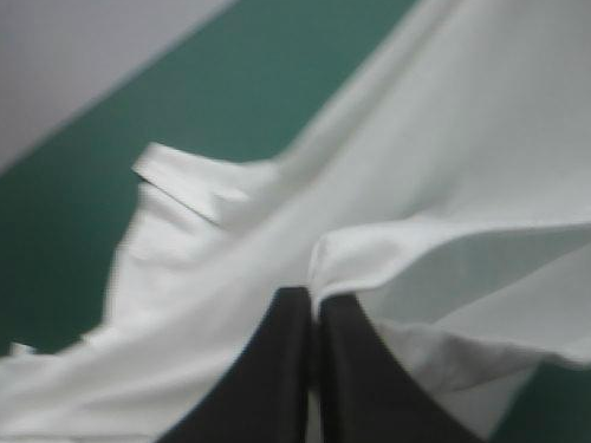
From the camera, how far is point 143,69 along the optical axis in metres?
0.74

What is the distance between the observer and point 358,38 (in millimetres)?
687

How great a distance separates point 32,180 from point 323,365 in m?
0.67

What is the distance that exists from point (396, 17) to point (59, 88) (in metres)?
0.44

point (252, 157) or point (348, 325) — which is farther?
point (252, 157)

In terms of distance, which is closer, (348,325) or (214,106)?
(348,325)

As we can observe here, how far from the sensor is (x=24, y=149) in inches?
28.12

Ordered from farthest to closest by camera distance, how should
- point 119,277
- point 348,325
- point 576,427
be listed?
point 119,277, point 576,427, point 348,325

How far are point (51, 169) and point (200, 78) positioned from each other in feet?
0.67

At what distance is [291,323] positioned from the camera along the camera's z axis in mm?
100

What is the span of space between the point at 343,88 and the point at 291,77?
0.221 feet

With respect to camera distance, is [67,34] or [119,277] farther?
[67,34]

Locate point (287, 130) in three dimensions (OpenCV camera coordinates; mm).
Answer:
(-9, -101, 644)

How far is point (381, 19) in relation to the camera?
2.277 feet

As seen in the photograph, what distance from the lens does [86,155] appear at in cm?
69.1

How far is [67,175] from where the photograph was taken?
683 mm

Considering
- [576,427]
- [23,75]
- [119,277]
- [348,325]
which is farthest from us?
[23,75]

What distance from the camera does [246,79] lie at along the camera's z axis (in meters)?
0.69

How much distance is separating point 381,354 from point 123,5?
0.83 meters

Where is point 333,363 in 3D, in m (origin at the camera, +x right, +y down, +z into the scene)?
(0.006, 0.021, 0.090)

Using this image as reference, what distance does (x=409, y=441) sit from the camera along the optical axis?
6.9 centimetres

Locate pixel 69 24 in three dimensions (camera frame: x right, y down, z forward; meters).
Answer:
(-0.316, -0.277, 0.815)

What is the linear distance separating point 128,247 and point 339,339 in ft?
1.70
